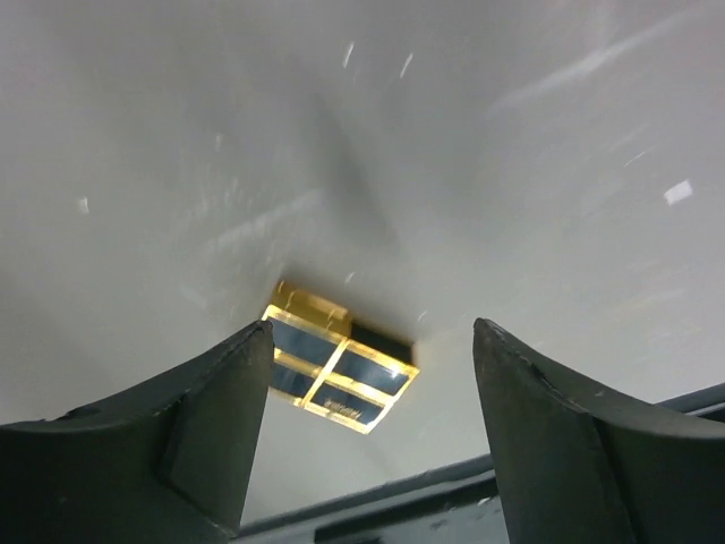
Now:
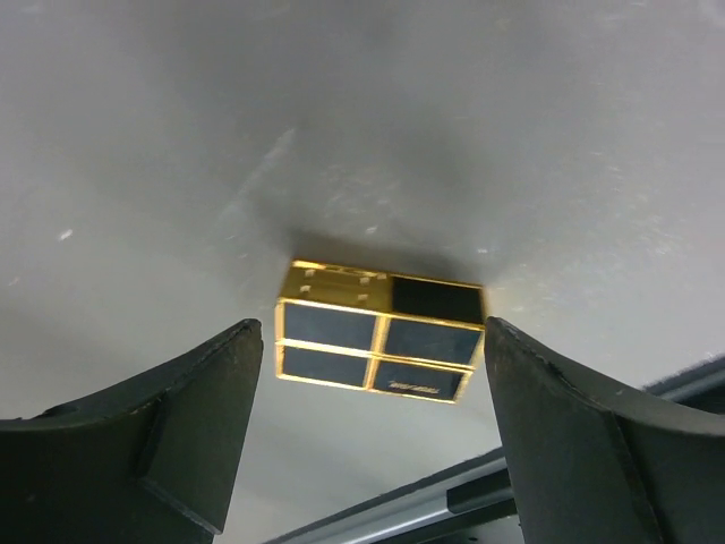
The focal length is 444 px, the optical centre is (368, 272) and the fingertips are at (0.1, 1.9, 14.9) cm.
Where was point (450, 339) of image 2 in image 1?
[385, 375]
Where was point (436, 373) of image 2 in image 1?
[364, 400]
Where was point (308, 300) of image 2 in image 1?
[291, 314]
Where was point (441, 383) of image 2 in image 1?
[365, 409]
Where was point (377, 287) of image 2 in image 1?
[341, 320]
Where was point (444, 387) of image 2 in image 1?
[366, 413]
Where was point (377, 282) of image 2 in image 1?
[341, 316]
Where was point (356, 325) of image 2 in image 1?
[319, 344]
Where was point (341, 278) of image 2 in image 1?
[317, 303]
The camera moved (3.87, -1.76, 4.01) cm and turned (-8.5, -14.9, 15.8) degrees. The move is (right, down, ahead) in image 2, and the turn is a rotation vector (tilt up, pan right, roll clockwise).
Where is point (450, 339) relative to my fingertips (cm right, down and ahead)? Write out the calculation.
Match in image 1: (385, 375)
Lens distortion: small
Corrected for the turn = (385, 375) rotated by (8.5, 14.9, -15.8) degrees = (521, 286)
Parallax in x = 521 - 450 = 71 px
Pixels from centre = 521 - 368 = 153 px
Depth = (focal length × move right - pixels from centre × move ahead) / parallax = (444 × 3.87 - 153 × 4.01) / 71 = (1718.28 - 613.53) / 71 = 1104.75 / 71 = 15.6 cm
Right of the camera = (x - centre x) × depth / focal length = (450 - 368) × 15.6 / 444 = 2.9 cm
Down from the camera = (y - centre y) × depth / focal length = (339 - 272) × 15.6 / 444 = 2.4 cm
Offset = (right, down, depth) - fingertips = (2.9, 2.4, 15.6) - (0.1, 1.9, 14.9) = (2.8, 0.5, 0.7) cm
Would closing now pinch that exact spot? maybe
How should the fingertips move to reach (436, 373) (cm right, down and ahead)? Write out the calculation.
Match in image 1: (364, 400)
Lens distortion: small
Corrected for the turn = (364, 400) rotated by (8.5, 14.9, -15.8) degrees = (506, 315)
Parallax in x = 506 - 436 = 70 px
Pixels from centre = 506 - 368 = 138 px
Depth = (focal length × move right - pixels from centre × move ahead) / parallax = (444 × 3.87 - 138 × 4.01) / 70 = (1718.28 - 553.38) / 70 = 1164.9 / 70 = 16.6 cm
Right of the camera = (x - centre x) × depth / focal length = (436 - 368) × 16.6 / 444 = 2.5 cm
Down from the camera = (y - centre y) × depth / focal length = (373 - 272) × 16.6 / 444 = 3.8 cm
Offset = (right, down, depth) - fingertips = (2.5, 3.8, 16.6) - (0.1, 1.9, 14.9) = (2.4, 1.9, 1.7) cm
Would closing now pinch that exact spot? no
